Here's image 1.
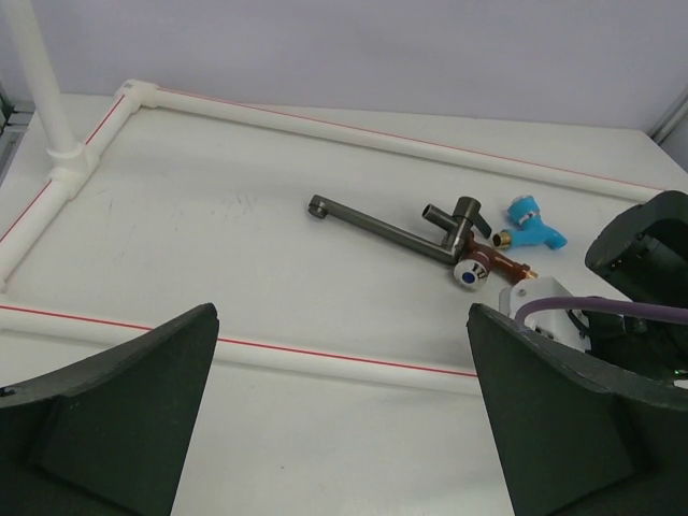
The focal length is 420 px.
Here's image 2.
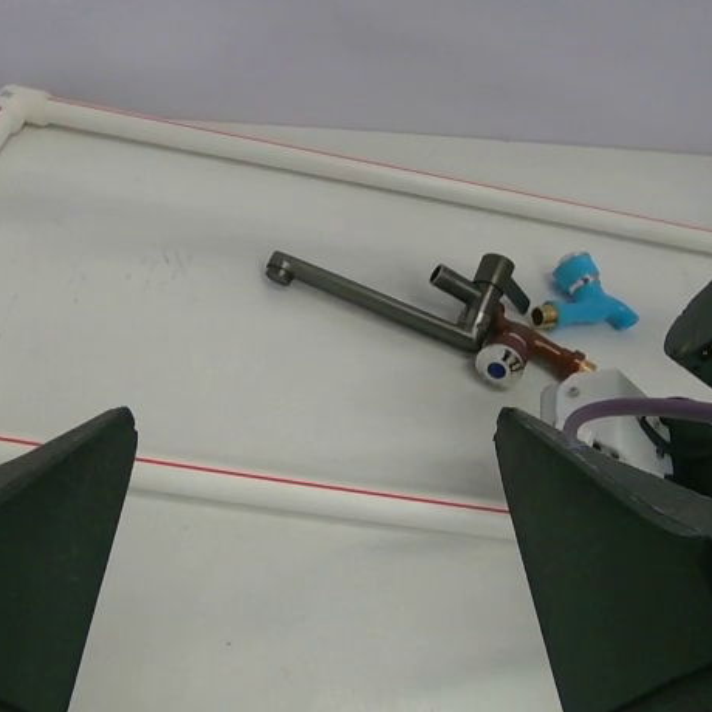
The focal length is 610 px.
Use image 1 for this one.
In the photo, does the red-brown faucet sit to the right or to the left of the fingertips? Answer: Right
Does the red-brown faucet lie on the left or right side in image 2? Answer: Right
